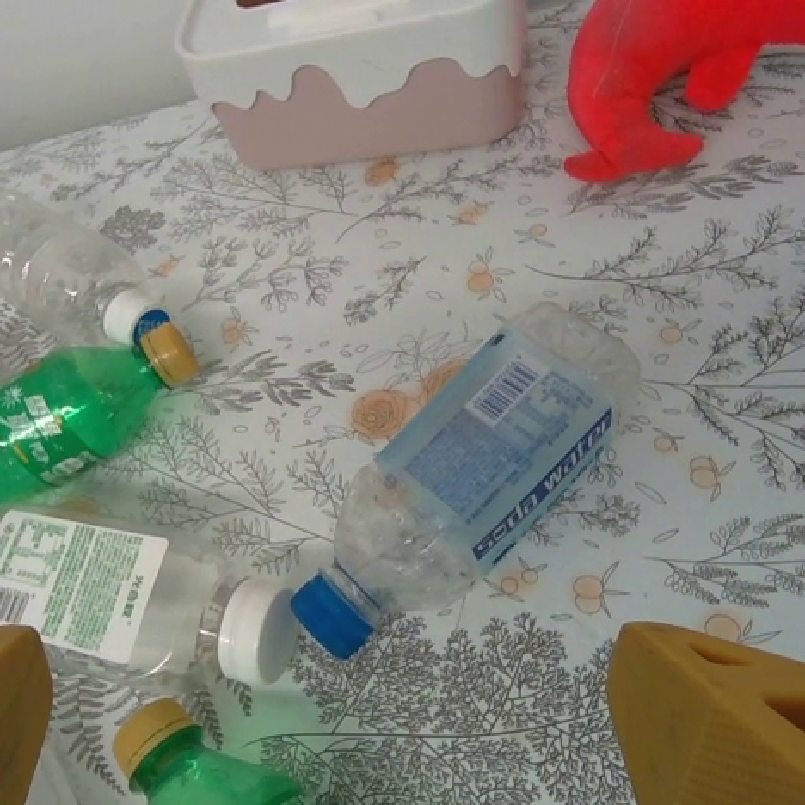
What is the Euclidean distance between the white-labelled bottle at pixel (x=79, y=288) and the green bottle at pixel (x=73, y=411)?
78 mm
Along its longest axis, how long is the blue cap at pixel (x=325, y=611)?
31 mm
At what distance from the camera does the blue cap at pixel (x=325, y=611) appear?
253 mm
